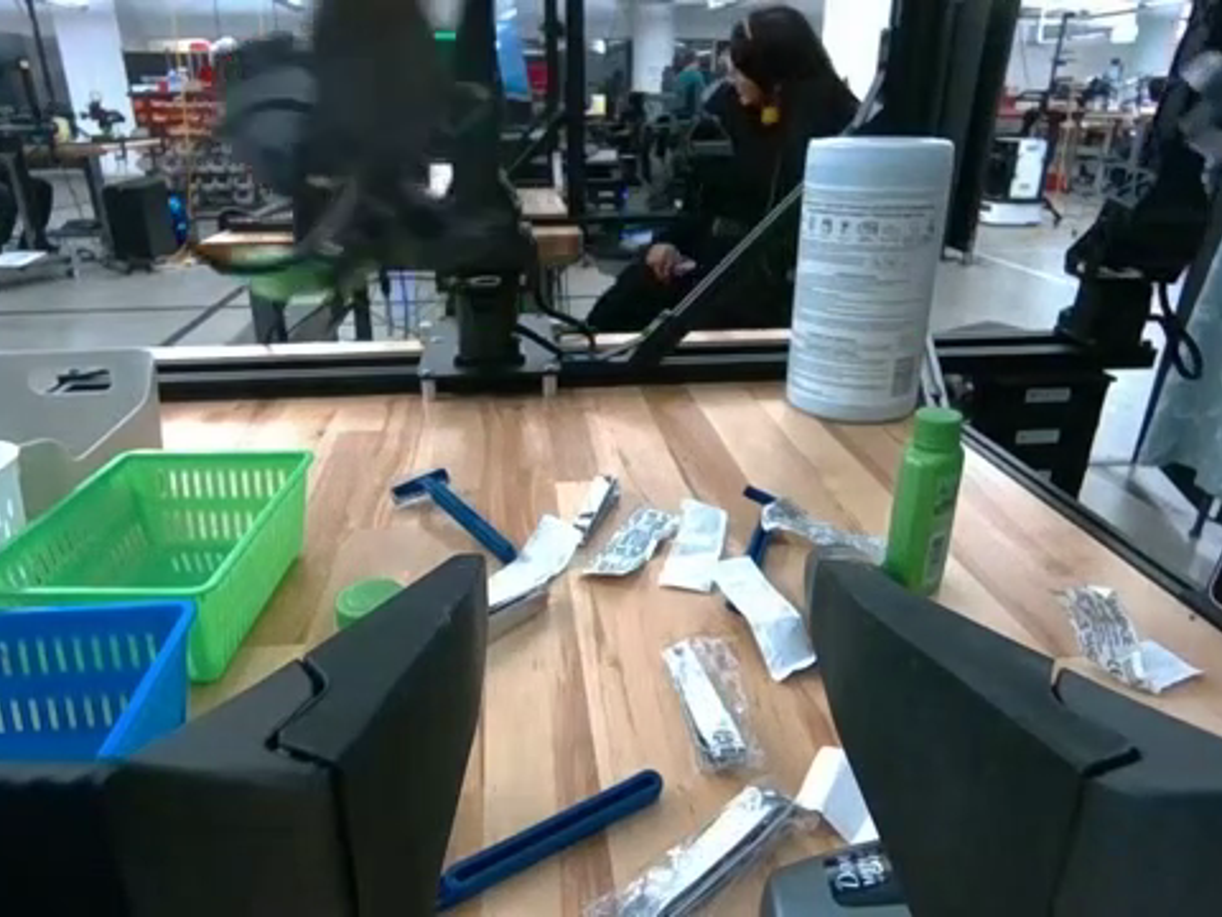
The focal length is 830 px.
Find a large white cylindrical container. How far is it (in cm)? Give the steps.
Pixel: (874, 177)
Endpoints: (796, 268), (933, 284)
Size in pixels = √((933 - 796)² + (284 - 268)²) = 138 px
Physical size ≈ 10.6 cm
Distance from the camera = focal length × physical size / size in pixels = 830 × 10.6 / 138 = 63.8 cm
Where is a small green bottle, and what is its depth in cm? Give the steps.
Pixel: (930, 467)
Endpoints: (894, 494), (954, 505)
Size in pixels = √((954 - 894)² + (505 - 494)²) = 61 px
Physical size ≈ 2.9 cm
Distance from the camera = focal length × physical size / size in pixels = 830 × 2.9 / 61 = 39.5 cm
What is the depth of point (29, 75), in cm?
404.9
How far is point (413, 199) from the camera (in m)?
0.428
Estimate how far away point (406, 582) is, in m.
0.451
